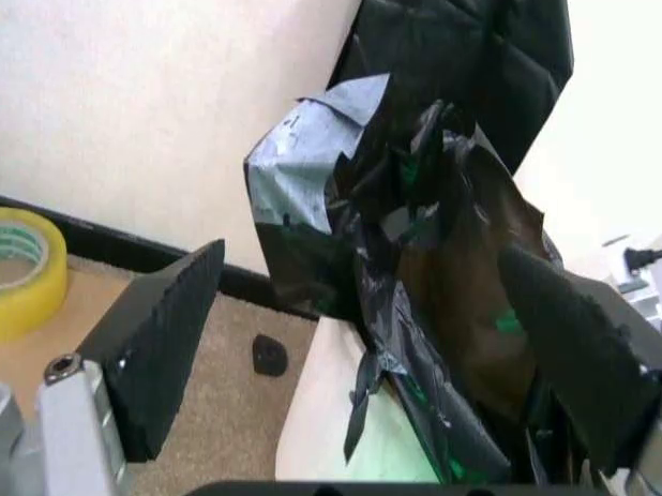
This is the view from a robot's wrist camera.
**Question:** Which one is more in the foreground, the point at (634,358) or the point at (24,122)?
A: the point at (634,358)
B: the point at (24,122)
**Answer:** A

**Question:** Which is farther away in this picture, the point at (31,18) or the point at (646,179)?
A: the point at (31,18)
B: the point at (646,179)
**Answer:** B

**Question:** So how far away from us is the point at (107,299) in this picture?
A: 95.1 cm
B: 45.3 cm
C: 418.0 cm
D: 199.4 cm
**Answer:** B

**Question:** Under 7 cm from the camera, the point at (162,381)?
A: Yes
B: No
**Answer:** B

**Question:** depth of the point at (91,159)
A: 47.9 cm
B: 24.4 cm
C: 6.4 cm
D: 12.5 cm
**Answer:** A

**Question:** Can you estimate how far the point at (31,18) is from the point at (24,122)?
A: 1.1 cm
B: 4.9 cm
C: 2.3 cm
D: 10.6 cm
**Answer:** D

